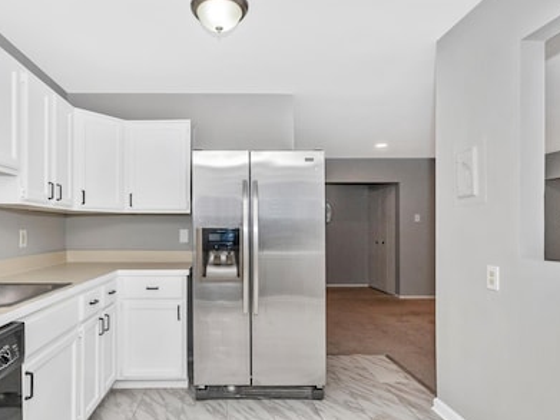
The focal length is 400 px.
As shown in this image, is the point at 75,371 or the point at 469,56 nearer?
the point at 75,371

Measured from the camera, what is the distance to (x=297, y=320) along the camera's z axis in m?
2.84

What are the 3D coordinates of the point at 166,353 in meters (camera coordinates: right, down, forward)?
(-0.84, 1.05, 2.84)

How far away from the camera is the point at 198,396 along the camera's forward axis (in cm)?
273

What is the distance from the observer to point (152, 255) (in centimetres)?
344

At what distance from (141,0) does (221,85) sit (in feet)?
4.24

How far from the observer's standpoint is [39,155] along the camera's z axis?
7.54 ft

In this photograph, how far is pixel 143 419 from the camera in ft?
7.88

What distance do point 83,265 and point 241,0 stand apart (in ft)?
7.53

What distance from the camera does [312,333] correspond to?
2848mm

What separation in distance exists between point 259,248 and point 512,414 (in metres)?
1.63

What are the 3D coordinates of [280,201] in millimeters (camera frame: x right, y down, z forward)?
(-19, -57, 2833)

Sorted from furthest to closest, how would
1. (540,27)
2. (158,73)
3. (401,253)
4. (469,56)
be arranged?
(401,253) > (158,73) > (469,56) > (540,27)

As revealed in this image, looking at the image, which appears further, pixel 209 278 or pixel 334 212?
pixel 334 212

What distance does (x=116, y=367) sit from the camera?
270 centimetres

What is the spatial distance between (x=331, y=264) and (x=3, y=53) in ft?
23.3

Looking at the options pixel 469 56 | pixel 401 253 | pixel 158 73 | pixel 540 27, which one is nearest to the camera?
pixel 540 27

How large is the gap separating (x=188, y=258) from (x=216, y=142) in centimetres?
106

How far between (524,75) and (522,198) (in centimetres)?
58

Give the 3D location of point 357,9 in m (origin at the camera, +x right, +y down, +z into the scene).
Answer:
(0.41, -1.11, 2.33)

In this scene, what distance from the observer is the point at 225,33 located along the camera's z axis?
2426 millimetres

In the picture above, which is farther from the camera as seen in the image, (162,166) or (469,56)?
(162,166)

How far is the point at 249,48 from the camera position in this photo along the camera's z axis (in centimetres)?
271
